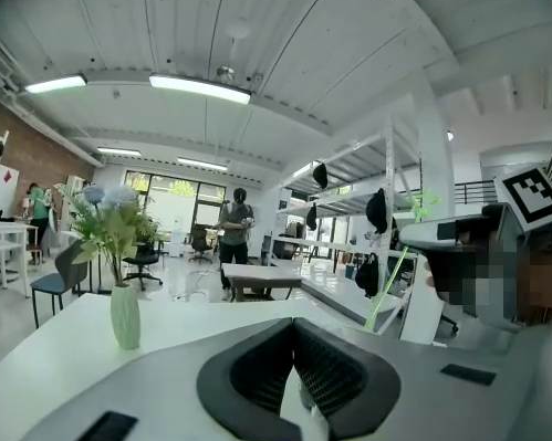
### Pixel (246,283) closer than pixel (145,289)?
yes

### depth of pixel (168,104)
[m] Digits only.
2.40

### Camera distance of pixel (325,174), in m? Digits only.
1.69

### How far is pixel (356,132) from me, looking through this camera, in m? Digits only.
2.35

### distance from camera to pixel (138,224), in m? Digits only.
0.31

